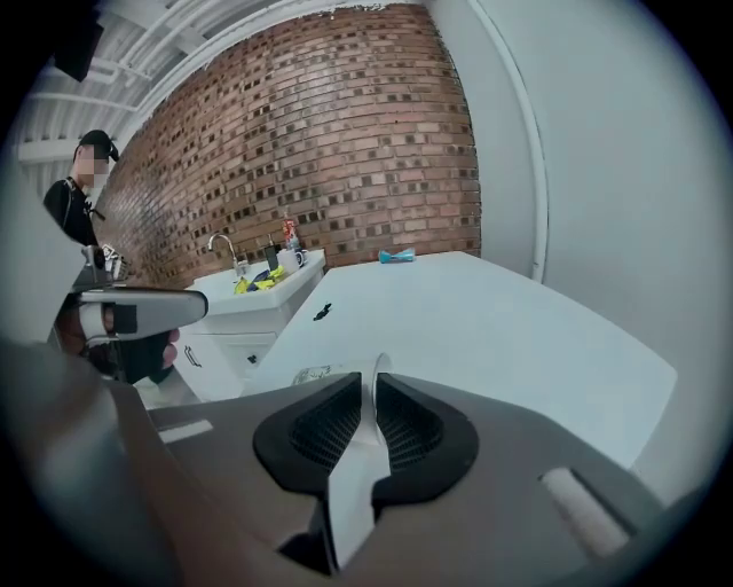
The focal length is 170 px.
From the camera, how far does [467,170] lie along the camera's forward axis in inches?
27.51

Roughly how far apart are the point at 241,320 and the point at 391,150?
3.089ft

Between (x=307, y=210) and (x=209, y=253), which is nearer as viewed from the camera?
(x=307, y=210)

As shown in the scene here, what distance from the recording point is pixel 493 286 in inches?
14.42

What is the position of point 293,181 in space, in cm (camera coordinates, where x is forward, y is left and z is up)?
(74.3, 37.5, 54.2)

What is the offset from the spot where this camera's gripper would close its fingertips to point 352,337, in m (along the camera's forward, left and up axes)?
(0.168, 0.020, -0.025)

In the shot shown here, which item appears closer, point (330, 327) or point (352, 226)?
point (330, 327)

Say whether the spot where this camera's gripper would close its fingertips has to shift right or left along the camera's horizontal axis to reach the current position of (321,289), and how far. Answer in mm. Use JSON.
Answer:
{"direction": "left", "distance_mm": 137}

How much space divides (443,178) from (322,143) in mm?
617

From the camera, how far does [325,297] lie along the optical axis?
1.478ft

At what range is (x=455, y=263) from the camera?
1.878 ft

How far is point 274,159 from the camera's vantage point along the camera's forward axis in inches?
27.38

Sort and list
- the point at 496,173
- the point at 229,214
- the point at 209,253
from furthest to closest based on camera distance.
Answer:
the point at 209,253
the point at 229,214
the point at 496,173

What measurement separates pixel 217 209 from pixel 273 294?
896 millimetres

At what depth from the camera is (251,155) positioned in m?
0.677

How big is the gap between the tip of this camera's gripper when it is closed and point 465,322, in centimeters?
22.9

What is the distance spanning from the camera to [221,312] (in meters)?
0.454

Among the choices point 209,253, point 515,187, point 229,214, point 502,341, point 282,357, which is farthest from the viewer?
point 209,253

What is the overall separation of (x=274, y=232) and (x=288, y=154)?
41.3 centimetres

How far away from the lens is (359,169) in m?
0.723

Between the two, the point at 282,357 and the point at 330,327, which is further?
the point at 330,327

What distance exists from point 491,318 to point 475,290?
0.117 meters

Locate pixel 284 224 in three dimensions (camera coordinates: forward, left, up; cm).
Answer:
(74.2, 39.8, 31.1)

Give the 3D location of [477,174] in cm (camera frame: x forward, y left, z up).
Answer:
(70.3, -55.7, 59.1)

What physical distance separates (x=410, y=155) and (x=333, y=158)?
0.368 metres

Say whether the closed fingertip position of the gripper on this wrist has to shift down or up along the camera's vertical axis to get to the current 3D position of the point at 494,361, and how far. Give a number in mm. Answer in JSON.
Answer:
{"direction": "down", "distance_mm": 37}

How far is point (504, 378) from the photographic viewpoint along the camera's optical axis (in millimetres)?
152
